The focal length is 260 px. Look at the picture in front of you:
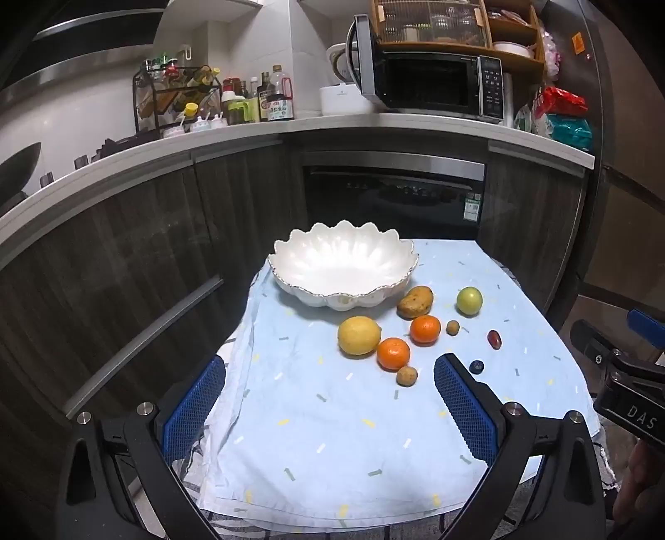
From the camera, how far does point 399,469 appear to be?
0.21m

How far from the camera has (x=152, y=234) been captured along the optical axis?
45.3 cm

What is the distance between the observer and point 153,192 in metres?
0.43

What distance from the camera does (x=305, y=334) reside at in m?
0.40

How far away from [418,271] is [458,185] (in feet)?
1.03

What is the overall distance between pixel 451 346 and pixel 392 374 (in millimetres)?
108

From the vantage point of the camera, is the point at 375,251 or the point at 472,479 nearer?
the point at 472,479

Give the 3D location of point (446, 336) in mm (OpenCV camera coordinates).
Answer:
(185, 83, 368)

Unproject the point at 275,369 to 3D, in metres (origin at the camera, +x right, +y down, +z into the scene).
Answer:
(-0.075, 0.119, 0.337)

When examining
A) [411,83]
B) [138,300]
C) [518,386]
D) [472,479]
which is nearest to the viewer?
[472,479]

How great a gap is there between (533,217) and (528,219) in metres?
0.02

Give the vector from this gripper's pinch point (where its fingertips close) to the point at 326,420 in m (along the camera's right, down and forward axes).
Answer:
(-0.003, 0.126, 0.140)

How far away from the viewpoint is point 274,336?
1.283ft

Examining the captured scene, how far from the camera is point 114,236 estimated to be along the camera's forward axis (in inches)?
14.44

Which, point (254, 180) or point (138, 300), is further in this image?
point (254, 180)

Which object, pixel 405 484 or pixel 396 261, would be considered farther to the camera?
pixel 396 261

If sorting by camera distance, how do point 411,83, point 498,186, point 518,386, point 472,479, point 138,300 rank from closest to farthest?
point 472,479 → point 518,386 → point 138,300 → point 498,186 → point 411,83

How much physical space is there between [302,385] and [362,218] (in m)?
0.63

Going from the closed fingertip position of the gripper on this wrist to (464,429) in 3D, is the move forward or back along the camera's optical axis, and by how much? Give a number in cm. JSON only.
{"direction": "back", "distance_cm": 5.7}

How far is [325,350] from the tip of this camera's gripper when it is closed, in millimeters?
242

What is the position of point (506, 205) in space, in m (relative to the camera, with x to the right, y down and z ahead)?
(0.497, -0.218, 0.565)

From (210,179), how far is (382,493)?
2.265 ft

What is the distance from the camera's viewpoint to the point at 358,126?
0.62m

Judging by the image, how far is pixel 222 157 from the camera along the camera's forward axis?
0.56 m

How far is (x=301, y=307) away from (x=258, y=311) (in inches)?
3.08

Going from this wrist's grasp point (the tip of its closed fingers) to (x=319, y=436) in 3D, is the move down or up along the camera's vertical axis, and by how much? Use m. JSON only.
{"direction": "down", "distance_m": 0.138}

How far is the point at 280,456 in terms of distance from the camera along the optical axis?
230 millimetres
